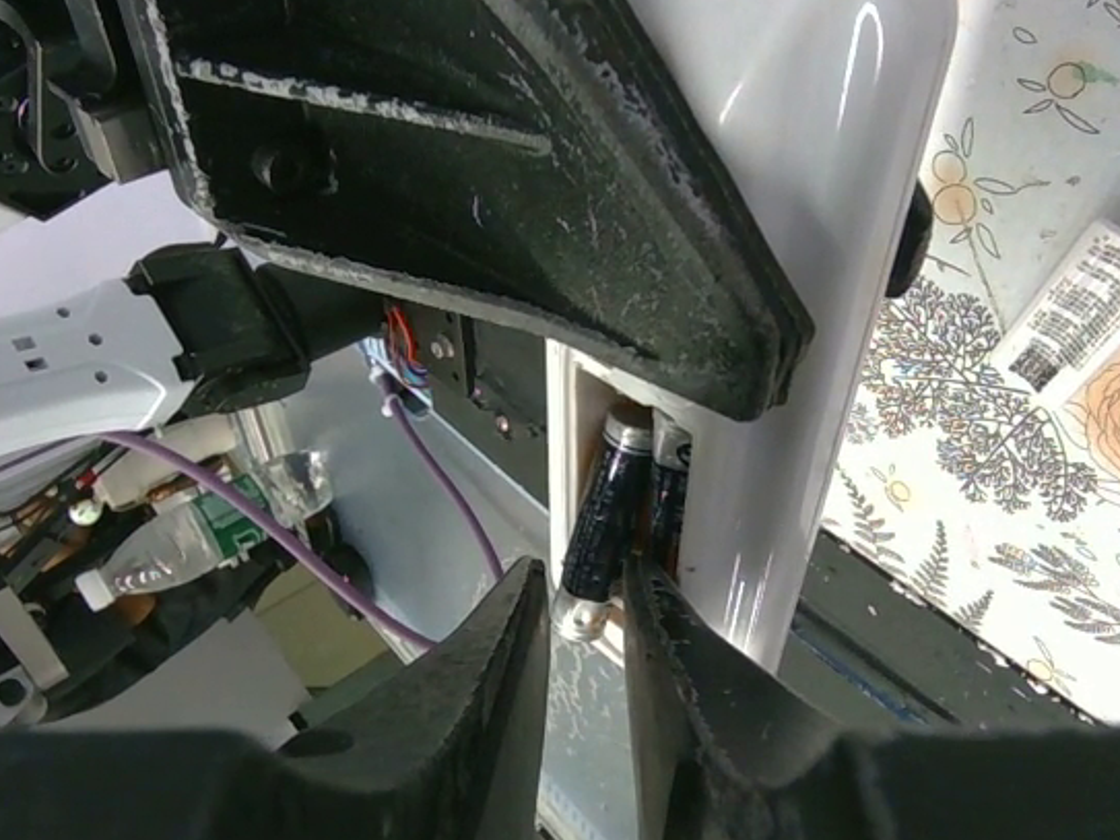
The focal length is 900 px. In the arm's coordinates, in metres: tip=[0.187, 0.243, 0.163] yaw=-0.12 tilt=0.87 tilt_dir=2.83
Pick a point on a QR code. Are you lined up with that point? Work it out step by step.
QR code: pixel (1034, 366)
Where the gripper would land if it went straight down: (1056, 253)
Offset right in the image ≈ 0.006 m (as if seen from straight overhead; perspective puts the point's pixel left of the landing spot)
Offset up in the image ≈ -0.031 m
Image right, in the arm's axes = (cos(yaw), sin(yaw)) = (cos(-0.12), sin(-0.12)) = (0.993, -0.120)
Image up, in the arm's axes = (-sin(yaw), cos(yaw)) = (0.120, 0.993)
Move = offset right × image right + offset up × image up = 0.006 × (0.993, -0.120) + (-0.031) × (0.120, 0.993) = (0.002, -0.032) m
Goal = tip + move = (0.187, 0.243) + (0.002, -0.032) = (0.189, 0.211) m
Distance to move = √(0.002² + (-0.032)²) = 0.032 m
Lined up (within 0.02 m)? 0.032 ≥ 0.02, so no
